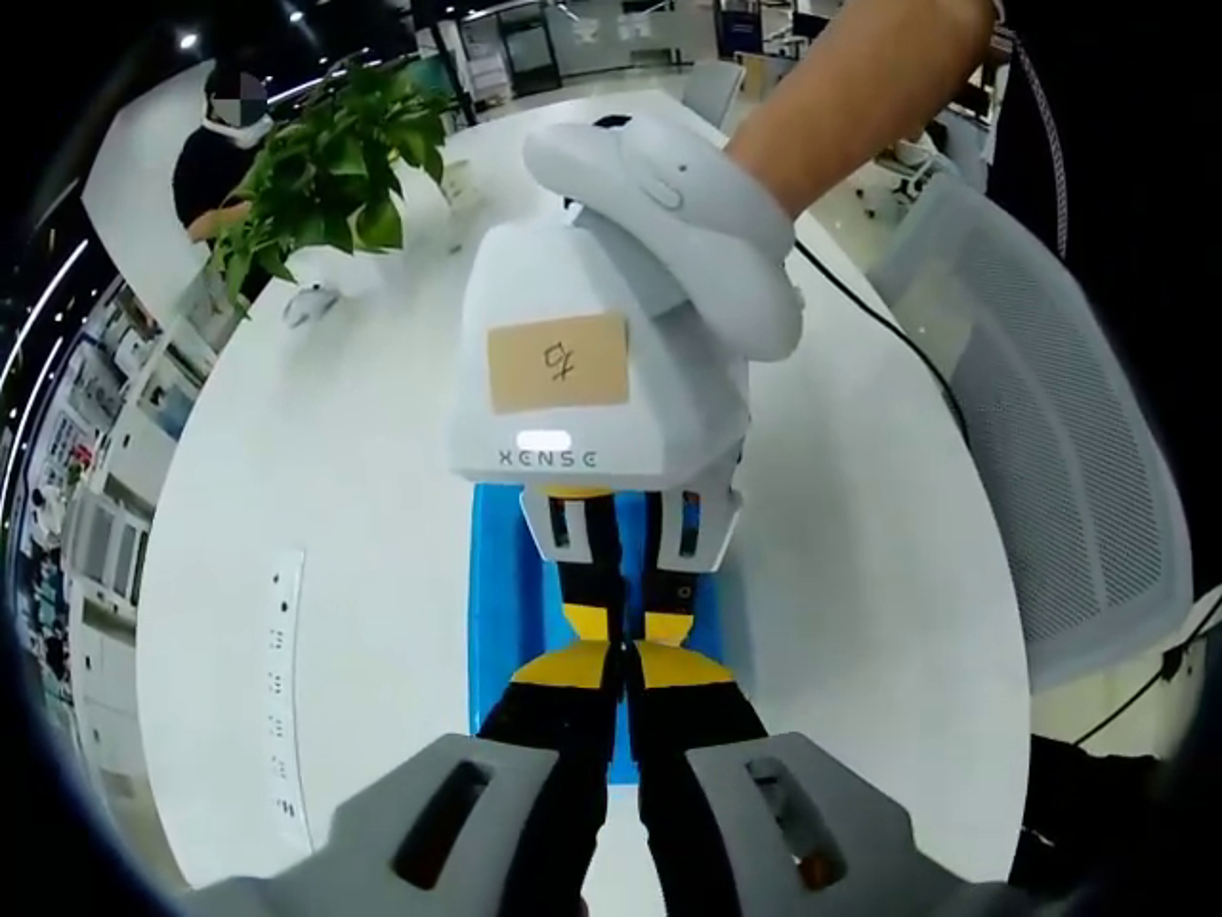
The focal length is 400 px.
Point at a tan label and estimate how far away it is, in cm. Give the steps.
Position in the image: (562, 362)
Edge pixels: (555, 319), (562, 406)
Size in pixels = √((562 - 555)² + (406 - 319)²) = 87 px
True size ≈ 1.5 cm
Distance = focal length · true size / size in pixels = 400 · 1.5 / 87 = 6.9 cm
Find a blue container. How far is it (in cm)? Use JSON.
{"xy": [516, 616], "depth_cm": 22.2}
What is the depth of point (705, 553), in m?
0.150
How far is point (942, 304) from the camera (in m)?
0.281
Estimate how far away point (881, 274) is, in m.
0.331
